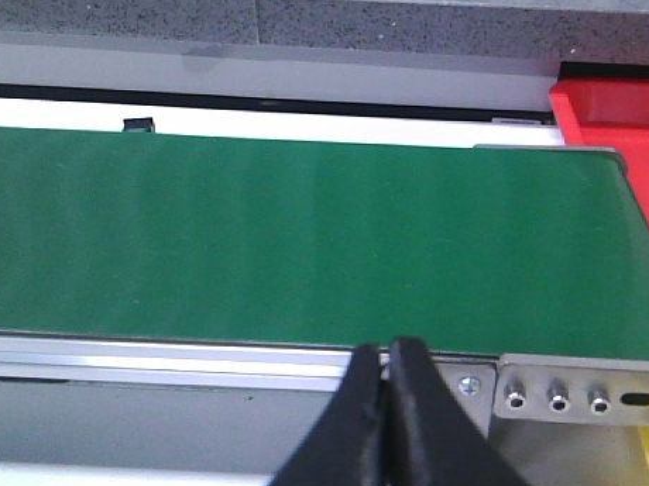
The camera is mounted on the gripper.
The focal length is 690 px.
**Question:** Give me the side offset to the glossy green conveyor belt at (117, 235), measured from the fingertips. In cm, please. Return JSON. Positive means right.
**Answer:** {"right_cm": -11.7}

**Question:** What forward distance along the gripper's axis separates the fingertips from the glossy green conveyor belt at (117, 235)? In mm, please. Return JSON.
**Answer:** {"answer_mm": 172}

